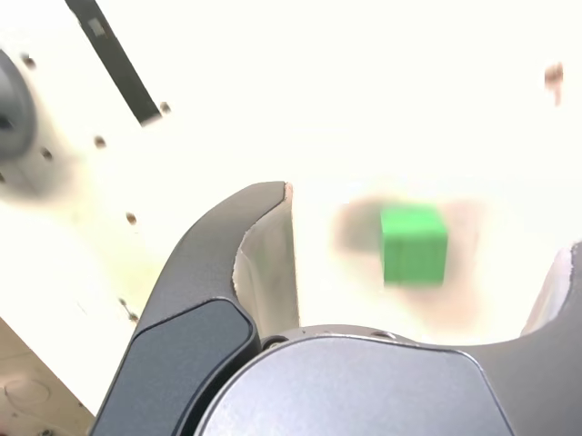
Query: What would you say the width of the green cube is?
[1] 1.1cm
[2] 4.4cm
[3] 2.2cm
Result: 2
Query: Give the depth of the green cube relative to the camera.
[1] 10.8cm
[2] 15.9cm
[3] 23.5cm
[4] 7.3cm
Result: 3
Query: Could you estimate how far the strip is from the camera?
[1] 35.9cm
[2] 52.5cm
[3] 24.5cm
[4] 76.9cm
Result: 3
